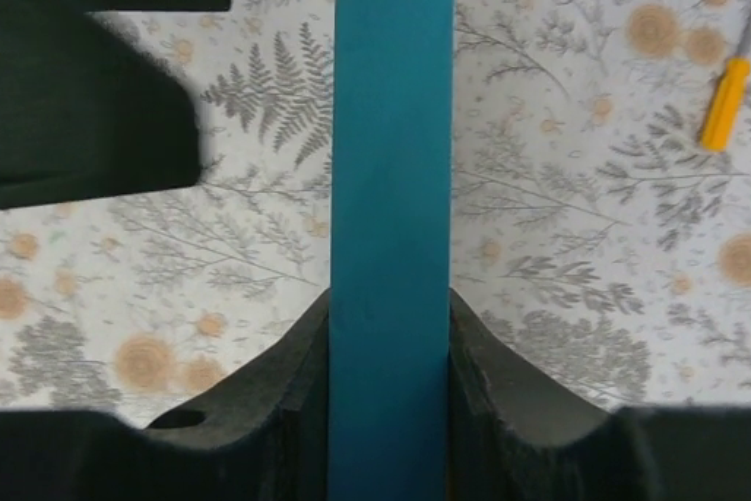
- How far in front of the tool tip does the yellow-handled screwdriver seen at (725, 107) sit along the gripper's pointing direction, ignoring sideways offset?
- Around 26.6 centimetres to go.
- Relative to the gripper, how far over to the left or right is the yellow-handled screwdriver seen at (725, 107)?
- I'd say 23.5 centimetres to the right.
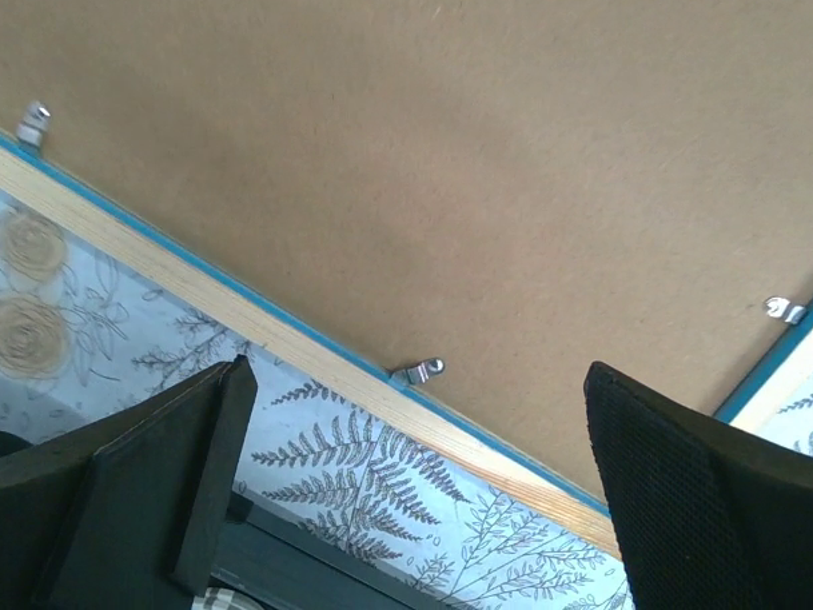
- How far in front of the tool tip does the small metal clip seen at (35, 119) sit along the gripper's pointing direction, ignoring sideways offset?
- Around 10.1 centimetres to go.
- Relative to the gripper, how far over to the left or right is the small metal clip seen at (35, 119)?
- I'd say 13.9 centimetres to the left.
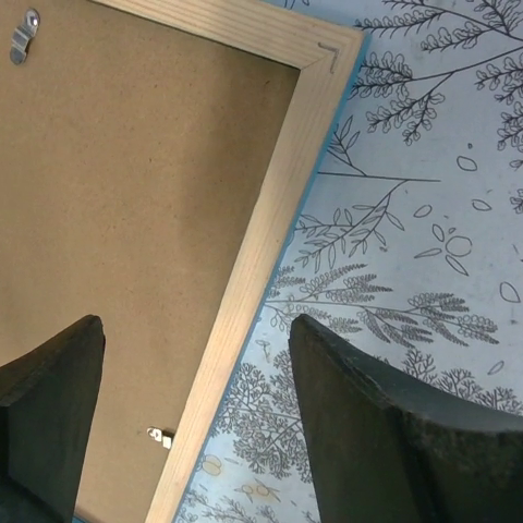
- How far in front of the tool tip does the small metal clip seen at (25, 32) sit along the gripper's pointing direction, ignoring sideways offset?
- Around 11.3 centimetres to go.
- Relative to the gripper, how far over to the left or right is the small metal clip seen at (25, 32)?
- I'd say 7.0 centimetres to the left.
